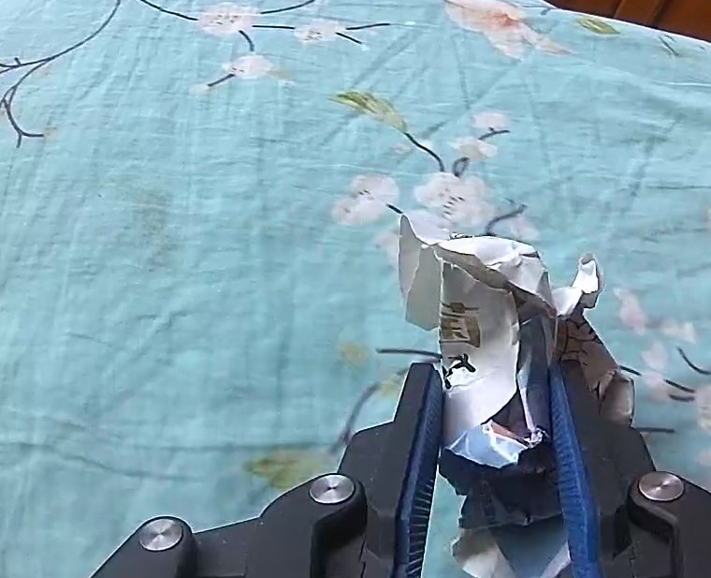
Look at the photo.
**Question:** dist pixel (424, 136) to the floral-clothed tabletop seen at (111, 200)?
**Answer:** around 118 mm

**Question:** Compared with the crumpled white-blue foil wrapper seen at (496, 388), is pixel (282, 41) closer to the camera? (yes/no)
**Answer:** no

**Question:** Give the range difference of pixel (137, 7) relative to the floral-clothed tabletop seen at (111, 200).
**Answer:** around 54 mm

